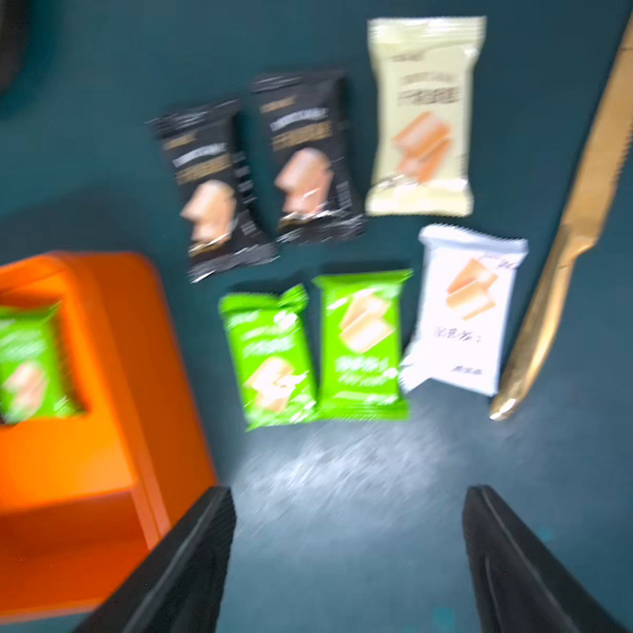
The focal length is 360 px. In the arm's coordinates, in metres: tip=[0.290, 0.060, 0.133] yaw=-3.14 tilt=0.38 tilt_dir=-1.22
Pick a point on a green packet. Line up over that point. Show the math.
Green packet: pixel (358, 394)
Where the gripper would land: (370, 381)
Offset right in the picture ≈ -0.007 m
Offset up in the picture ≈ -0.008 m
Picture right, in the arm's axes = (cos(yaw), sin(yaw)) = (cos(-3.14), sin(-3.14)) = (-1.000, -0.002)
Picture up, in the arm's axes = (-sin(yaw), cos(yaw)) = (0.002, -1.000)
Move = offset right × picture right + offset up × picture up = -0.007 × (-1.000, -0.002) + (-0.008) × (0.002, -1.000) = (0.007, 0.008) m
Goal = tip + move = (0.290, 0.060) + (0.007, 0.008) = (0.297, 0.068) m
Distance to move = √(0.007² + 0.008²) = 0.011 m
Lined up already (within 0.02 m)? 0.011 < 0.02, so yes
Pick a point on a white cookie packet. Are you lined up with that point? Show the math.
White cookie packet: pixel (471, 262)
Where the gripper would land: (370, 381)
Offset right in the picture ≈ 0.053 m
Offset up in the picture ≈ 0.065 m
Picture right, in the arm's axes = (cos(yaw), sin(yaw)) = (cos(-3.14), sin(-3.14)) = (-1.000, -0.002)
Picture up, in the arm's axes = (-sin(yaw), cos(yaw)) = (0.002, -1.000)
Move = offset right × picture right + offset up × picture up = 0.053 × (-1.000, -0.002) + 0.065 × (0.002, -1.000) = (-0.053, -0.065) m
Goal = tip + move = (0.290, 0.060) + (-0.053, -0.065) = (0.237, -0.005) m
Distance to move = √((-0.053)² + (-0.065)²) = 0.084 m
Lined up (within 0.02 m)? 0.084 ≥ 0.02, so no
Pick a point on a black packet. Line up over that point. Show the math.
Black packet: pixel (299, 97)
Where the gripper would land: (370, 381)
Offset right in the picture ≈ -0.041 m
Offset up in the picture ≈ 0.146 m
Picture right, in the arm's axes = (cos(yaw), sin(yaw)) = (cos(-3.14), sin(-3.14)) = (-1.000, -0.002)
Picture up, in the arm's axes = (-sin(yaw), cos(yaw)) = (0.002, -1.000)
Move = offset right × picture right + offset up × picture up = -0.041 × (-1.000, -0.002) + 0.146 × (0.002, -1.000) = (0.041, -0.146) m
Goal = tip + move = (0.290, 0.060) + (0.041, -0.146) = (0.331, -0.086) m
Distance to move = √(0.041² + (-0.146)²) = 0.152 m
Lined up already (within 0.02 m)? 0.152 ≥ 0.02, so no
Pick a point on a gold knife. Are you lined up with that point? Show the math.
Gold knife: pixel (594, 188)
Where the gripper would land: (370, 381)
Offset right in the picture ≈ 0.117 m
Offset up in the picture ≈ 0.103 m
Picture right, in the arm's axes = (cos(yaw), sin(yaw)) = (cos(-3.14), sin(-3.14)) = (-1.000, -0.002)
Picture up, in the arm's axes = (-sin(yaw), cos(yaw)) = (0.002, -1.000)
Move = offset right × picture right + offset up × picture up = 0.117 × (-1.000, -0.002) + 0.103 × (0.002, -1.000) = (-0.117, -0.103) m
Goal = tip + move = (0.290, 0.060) + (-0.117, -0.103) = (0.173, -0.043) m
Distance to move = √((-0.117)² + (-0.103)²) = 0.156 m
Lined up (within 0.02 m)? 0.156 ≥ 0.02, so no
